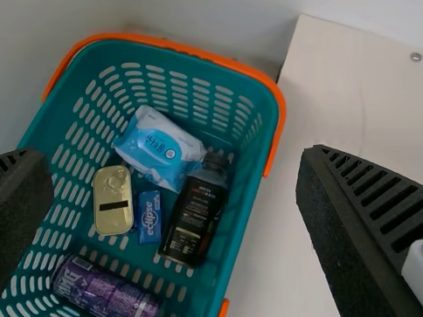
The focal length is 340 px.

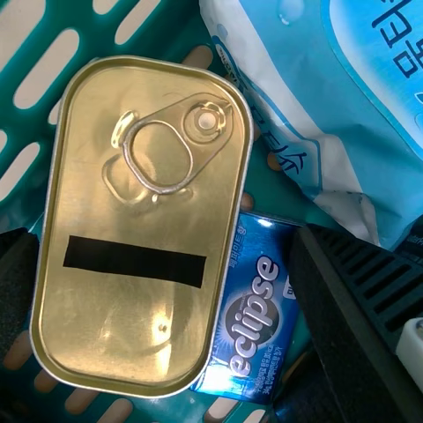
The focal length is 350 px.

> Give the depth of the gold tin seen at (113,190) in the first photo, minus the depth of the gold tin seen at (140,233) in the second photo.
40.2 cm
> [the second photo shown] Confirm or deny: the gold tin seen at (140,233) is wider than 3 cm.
yes
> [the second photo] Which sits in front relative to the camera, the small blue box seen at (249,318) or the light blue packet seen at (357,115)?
the light blue packet
